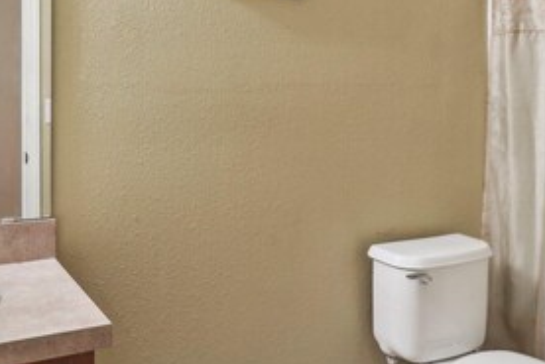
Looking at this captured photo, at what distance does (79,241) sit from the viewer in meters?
1.55

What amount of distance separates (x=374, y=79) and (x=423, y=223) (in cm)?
57

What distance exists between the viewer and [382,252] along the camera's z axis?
199cm

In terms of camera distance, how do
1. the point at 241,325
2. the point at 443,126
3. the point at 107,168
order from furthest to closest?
the point at 443,126, the point at 241,325, the point at 107,168

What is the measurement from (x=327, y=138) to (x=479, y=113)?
709 mm

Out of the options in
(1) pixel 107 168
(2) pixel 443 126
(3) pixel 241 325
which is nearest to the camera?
(1) pixel 107 168

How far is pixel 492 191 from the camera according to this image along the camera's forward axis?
7.57 ft

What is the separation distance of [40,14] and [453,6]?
1505 millimetres

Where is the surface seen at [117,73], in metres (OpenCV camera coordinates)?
(-0.43, -0.30, 1.54)

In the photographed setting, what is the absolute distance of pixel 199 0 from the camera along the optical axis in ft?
5.37

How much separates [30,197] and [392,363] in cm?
134

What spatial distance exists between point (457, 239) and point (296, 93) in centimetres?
79

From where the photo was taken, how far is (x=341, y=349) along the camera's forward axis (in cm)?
207

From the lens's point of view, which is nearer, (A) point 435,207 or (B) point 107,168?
(B) point 107,168

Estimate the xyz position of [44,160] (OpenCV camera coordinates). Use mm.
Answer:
(-599, -57, 1456)

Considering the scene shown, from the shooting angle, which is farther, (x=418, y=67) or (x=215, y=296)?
(x=418, y=67)

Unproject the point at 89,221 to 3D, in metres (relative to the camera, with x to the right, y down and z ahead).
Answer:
(-0.50, 0.11, 1.56)

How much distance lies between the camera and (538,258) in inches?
85.8

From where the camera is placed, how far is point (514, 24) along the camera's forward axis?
216 cm

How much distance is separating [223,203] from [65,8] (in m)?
0.73

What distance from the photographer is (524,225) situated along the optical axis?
2221mm

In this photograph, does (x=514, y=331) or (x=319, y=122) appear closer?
(x=319, y=122)

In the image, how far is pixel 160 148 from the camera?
1635mm
